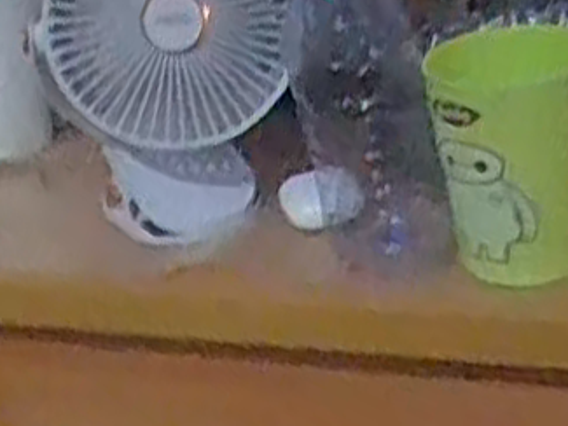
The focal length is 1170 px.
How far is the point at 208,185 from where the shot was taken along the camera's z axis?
728 mm

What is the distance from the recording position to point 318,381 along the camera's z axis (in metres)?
0.72

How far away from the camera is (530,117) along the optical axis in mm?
603

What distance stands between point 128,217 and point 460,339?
0.23m

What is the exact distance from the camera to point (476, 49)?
0.65 meters

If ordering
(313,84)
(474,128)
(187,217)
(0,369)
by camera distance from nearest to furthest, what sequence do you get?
(474,128), (313,84), (187,217), (0,369)

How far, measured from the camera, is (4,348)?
2.621 ft

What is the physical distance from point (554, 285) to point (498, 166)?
3.16 inches

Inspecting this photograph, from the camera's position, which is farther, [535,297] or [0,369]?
[0,369]

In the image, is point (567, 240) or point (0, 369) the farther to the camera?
point (0, 369)

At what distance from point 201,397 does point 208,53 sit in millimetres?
237

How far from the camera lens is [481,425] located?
703 mm

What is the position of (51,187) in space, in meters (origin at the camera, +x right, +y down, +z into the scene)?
(-0.161, -0.017, 0.804)

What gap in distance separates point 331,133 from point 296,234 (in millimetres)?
83

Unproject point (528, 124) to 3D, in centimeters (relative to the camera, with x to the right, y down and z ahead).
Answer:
(12.3, -4.5, 60.4)

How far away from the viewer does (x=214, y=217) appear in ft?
2.38

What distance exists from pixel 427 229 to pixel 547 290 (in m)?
0.07

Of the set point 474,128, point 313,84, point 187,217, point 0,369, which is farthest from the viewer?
point 0,369

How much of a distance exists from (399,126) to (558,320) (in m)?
0.13

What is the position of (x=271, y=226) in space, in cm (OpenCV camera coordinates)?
(-0.8, 0.8, 72.5)

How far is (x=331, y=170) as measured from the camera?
25.98 inches

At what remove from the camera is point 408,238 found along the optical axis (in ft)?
2.11

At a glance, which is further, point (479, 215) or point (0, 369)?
point (0, 369)
